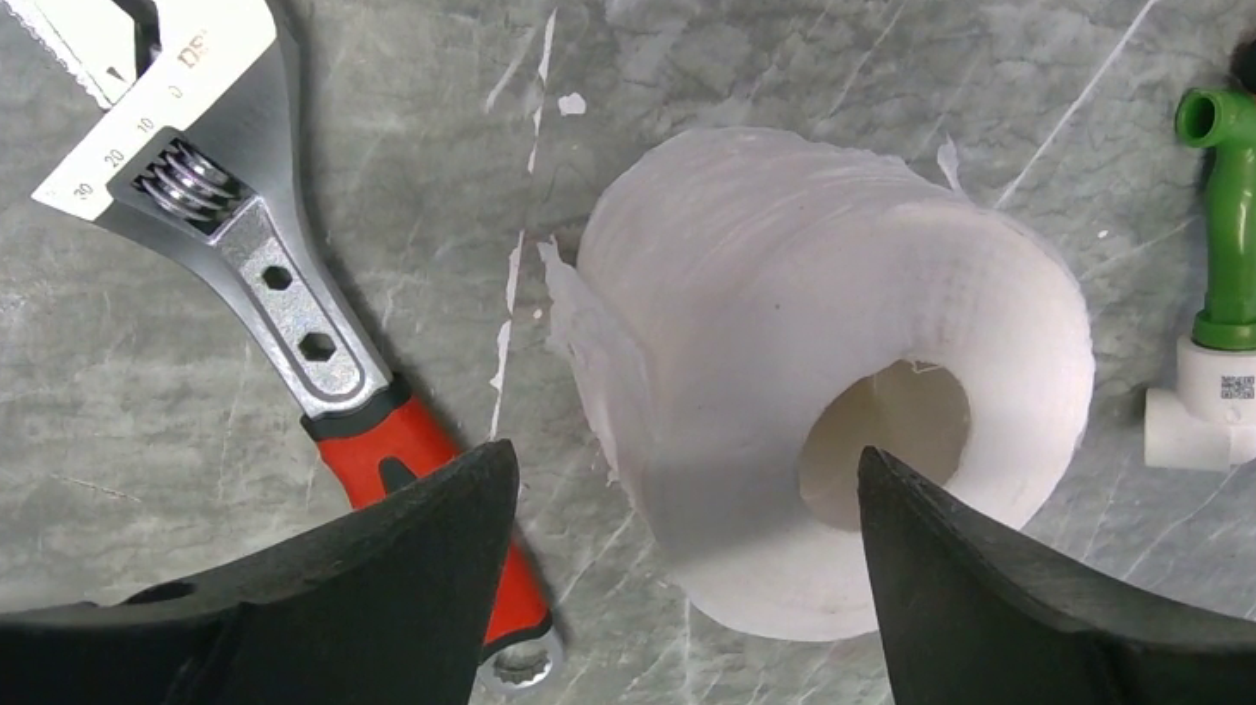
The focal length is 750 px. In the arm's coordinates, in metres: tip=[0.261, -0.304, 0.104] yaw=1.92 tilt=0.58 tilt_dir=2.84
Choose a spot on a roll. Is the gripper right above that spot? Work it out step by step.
Roll: pixel (814, 353)
Going straight down, the gripper lands at: (685, 459)
Error right in the picture: about 0.022 m
Error up in the picture: about 0.025 m
Picture right, in the arm's axes = (cos(yaw), sin(yaw)) = (cos(1.92), sin(1.92)) = (-0.342, 0.940)
Picture up, in the arm's axes = (-sin(yaw), cos(yaw)) = (-0.940, -0.342)
Move = error right * picture right + error up * picture up = 0.022 * (-0.342, 0.940) + 0.025 * (-0.940, -0.342) = (-0.031, 0.012) m
New position = tip + move = (0.261, -0.304) + (-0.031, 0.012) = (0.230, -0.292) m
Length of the move = sqrt((-0.031)^2 + 0.012^2) = 0.033 m
Lined up (within 0.02 m)? 0.033 >= 0.02, so no
